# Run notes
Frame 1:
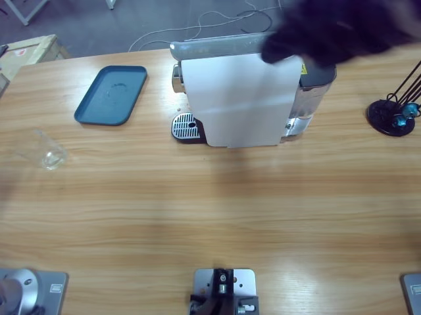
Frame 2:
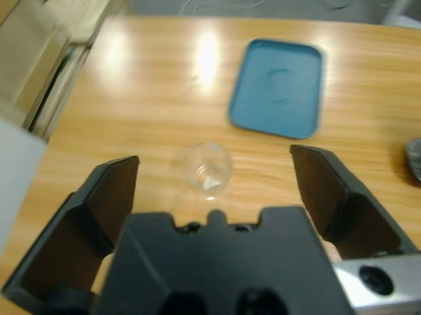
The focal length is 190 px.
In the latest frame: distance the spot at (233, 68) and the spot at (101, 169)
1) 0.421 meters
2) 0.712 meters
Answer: 1)
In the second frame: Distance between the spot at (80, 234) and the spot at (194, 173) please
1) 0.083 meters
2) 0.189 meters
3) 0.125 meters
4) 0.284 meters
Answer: 4)
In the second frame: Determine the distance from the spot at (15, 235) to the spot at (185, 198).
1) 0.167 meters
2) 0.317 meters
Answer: 2)
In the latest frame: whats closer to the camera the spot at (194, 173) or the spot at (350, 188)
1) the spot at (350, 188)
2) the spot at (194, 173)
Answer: 1)
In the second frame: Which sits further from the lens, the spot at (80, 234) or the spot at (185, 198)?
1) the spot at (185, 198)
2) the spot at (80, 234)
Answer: 1)
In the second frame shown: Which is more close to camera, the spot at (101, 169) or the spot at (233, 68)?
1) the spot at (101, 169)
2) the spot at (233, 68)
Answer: 1)
